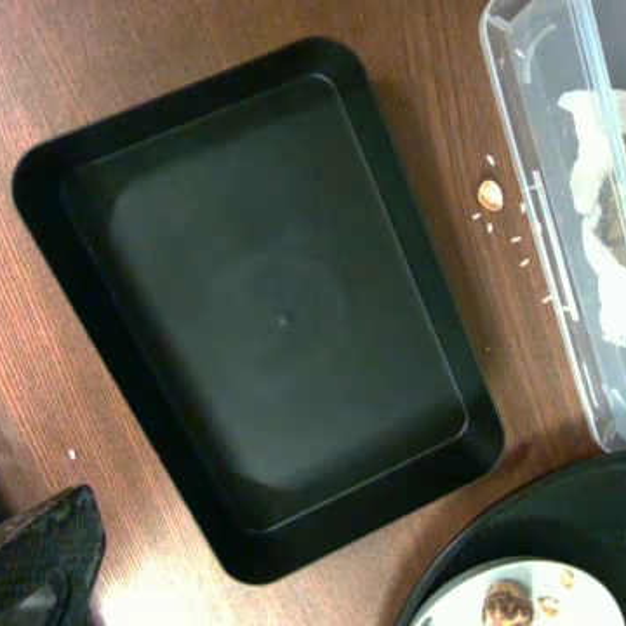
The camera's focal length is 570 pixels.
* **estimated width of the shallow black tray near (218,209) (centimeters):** 20.0
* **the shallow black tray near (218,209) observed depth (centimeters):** 32.9
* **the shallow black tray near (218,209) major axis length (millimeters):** 283
